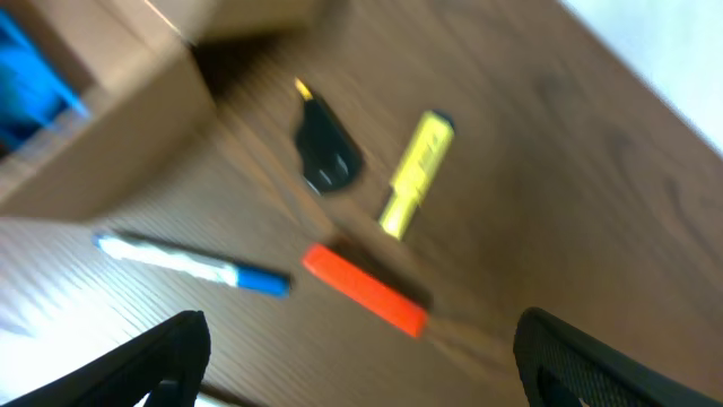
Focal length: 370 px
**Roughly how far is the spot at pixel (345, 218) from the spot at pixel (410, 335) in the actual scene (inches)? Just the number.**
4.1

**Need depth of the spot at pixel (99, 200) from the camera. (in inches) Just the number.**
10.4

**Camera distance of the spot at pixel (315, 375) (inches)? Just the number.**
11.4

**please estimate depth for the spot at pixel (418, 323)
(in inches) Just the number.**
11.1

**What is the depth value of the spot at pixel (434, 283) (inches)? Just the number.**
12.4

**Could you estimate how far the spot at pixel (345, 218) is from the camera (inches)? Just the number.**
12.1

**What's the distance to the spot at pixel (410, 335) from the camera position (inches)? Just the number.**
11.0

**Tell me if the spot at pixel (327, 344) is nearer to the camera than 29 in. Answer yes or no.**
Yes.

